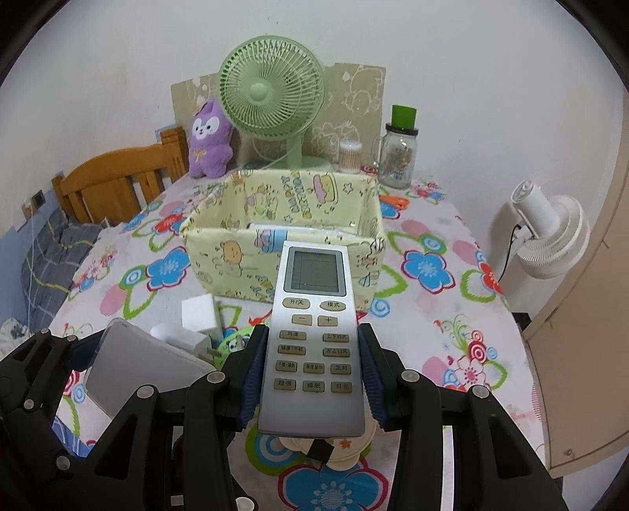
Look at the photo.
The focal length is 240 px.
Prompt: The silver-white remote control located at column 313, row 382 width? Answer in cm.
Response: 4.2 cm

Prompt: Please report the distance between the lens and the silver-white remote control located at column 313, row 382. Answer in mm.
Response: 95 mm

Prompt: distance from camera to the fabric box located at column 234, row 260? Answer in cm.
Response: 22.1 cm

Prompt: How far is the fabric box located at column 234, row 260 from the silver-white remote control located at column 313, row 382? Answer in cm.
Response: 15.6 cm

